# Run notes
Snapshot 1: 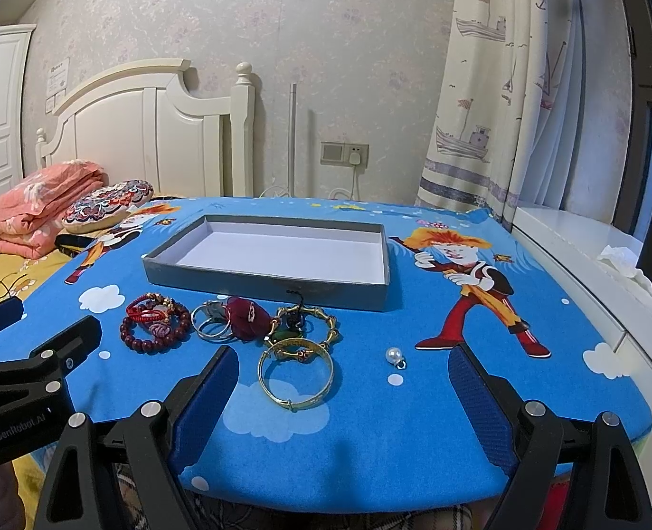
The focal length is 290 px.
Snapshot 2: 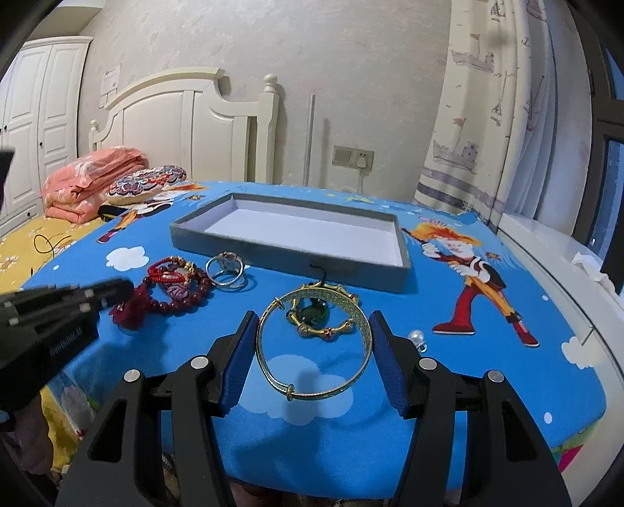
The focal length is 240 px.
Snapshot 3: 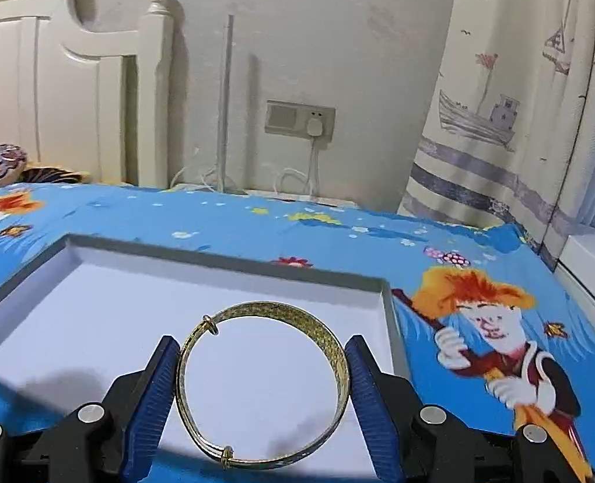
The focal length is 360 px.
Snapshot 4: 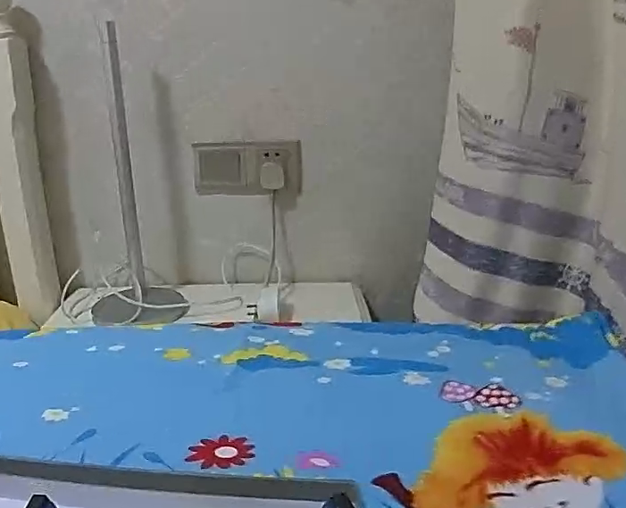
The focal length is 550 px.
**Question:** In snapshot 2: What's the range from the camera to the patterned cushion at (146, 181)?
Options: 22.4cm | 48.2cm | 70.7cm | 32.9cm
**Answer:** 70.7cm

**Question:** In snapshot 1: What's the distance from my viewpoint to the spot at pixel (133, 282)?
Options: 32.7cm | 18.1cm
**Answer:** 32.7cm

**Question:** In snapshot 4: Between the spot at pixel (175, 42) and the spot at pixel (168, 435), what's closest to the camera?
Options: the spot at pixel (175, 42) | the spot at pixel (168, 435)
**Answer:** the spot at pixel (168, 435)

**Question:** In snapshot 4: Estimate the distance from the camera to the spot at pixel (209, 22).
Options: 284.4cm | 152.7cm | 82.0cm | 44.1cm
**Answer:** 82.0cm

